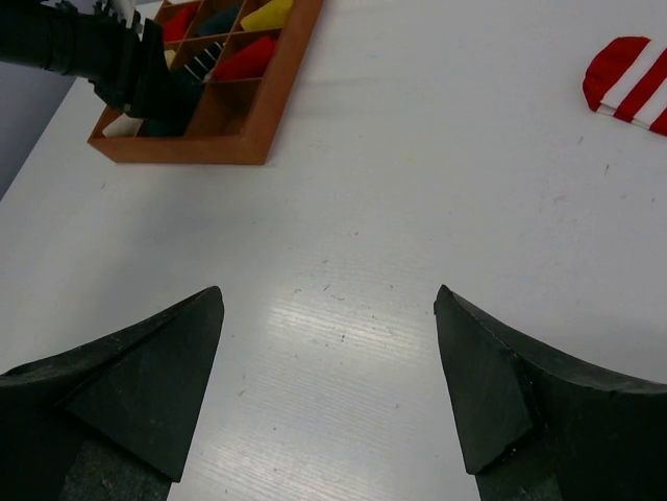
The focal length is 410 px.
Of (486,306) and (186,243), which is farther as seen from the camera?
(186,243)

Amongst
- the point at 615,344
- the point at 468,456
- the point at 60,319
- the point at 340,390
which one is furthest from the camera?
the point at 60,319

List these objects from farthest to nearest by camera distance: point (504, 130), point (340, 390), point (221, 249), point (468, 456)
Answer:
point (221, 249) > point (504, 130) > point (340, 390) > point (468, 456)

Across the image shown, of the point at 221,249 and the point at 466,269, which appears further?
the point at 221,249

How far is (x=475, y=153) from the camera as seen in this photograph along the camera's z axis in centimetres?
39.6

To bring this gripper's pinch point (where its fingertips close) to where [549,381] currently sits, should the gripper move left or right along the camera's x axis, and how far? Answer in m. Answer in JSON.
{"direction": "right", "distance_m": 0.041}

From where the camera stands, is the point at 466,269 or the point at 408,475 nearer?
the point at 408,475

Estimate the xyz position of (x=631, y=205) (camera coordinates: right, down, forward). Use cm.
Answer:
(23.6, -3.5, 33.0)

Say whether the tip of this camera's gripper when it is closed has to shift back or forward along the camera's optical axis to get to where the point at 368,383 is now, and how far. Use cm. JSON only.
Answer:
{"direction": "forward", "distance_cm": 19.5}

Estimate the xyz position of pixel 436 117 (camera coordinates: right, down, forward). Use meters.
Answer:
(0.099, -0.138, 0.429)

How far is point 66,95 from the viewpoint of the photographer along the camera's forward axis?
76.8 cm

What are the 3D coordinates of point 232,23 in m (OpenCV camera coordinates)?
(-0.150, -0.309, 0.558)

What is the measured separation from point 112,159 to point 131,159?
1.51 inches

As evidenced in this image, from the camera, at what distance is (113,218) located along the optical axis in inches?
21.26

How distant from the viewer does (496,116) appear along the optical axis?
40.5 centimetres

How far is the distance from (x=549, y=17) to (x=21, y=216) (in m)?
0.76

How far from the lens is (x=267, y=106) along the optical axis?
47.8 centimetres

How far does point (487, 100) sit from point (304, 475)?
0.39 m

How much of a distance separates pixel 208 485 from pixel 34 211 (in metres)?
0.50

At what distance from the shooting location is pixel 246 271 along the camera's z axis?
1.417 ft

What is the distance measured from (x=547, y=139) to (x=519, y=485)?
36.8 cm

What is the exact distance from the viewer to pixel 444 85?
0.44 meters

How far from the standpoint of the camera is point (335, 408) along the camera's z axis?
0.34 metres

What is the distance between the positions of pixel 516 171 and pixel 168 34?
0.53 meters

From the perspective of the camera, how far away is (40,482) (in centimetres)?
6.5

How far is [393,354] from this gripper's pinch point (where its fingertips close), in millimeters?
216

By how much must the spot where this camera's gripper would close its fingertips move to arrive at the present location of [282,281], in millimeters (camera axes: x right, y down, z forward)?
(-54, 14, 263)
